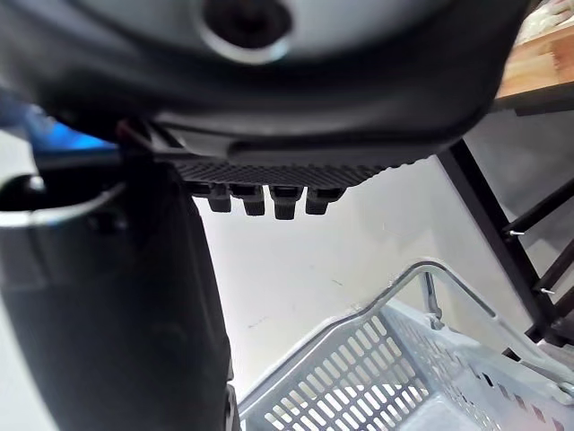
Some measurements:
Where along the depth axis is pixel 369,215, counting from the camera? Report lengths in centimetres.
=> 63.2
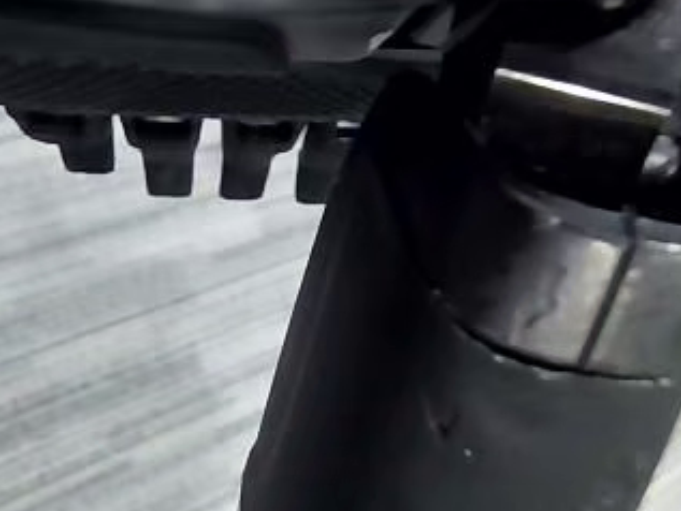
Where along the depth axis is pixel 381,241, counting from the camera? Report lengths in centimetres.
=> 6.8
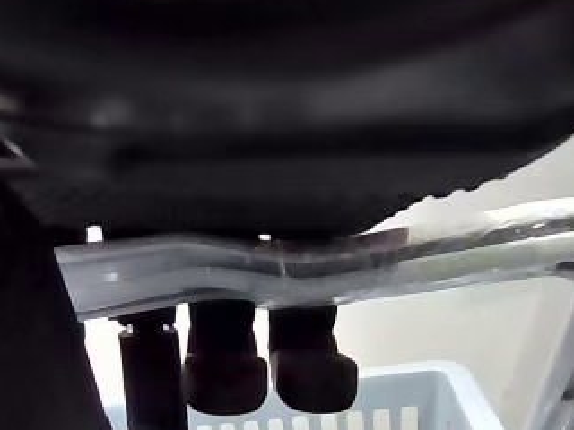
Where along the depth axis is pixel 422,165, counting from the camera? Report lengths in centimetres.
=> 6.7
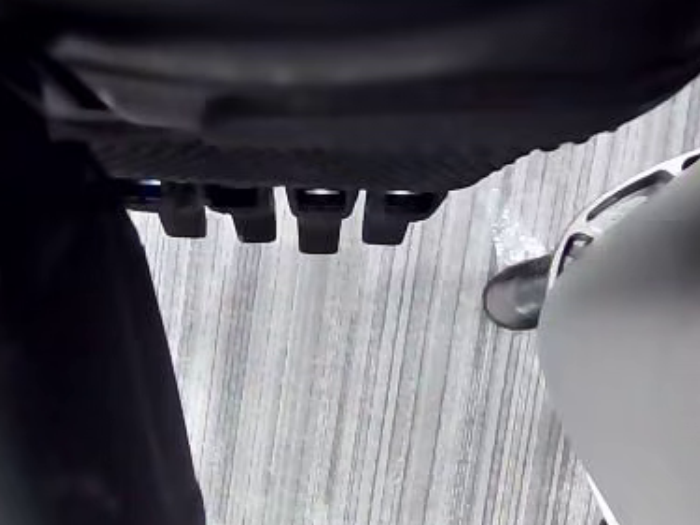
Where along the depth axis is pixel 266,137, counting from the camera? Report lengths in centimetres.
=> 6.5
